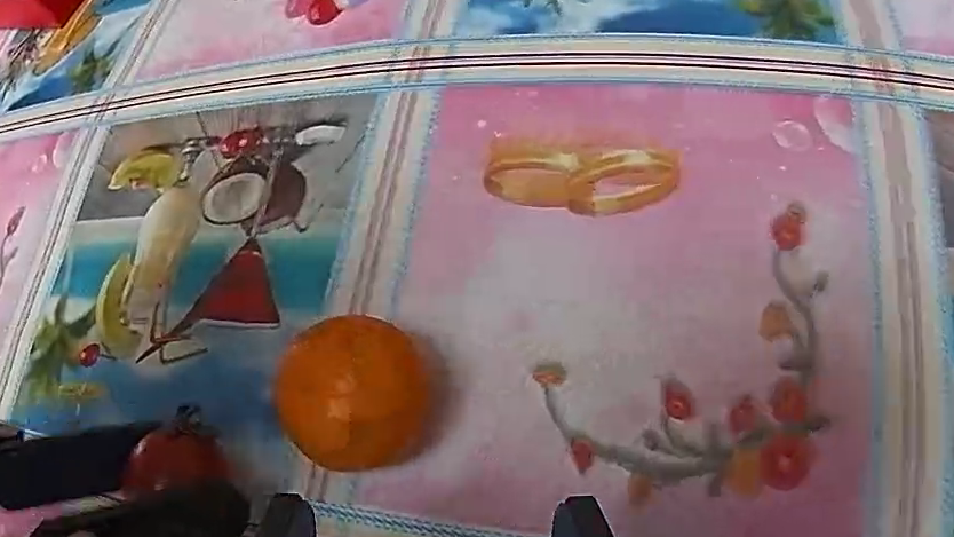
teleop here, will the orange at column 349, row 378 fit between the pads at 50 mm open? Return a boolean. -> true
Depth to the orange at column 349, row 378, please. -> 15.2 cm
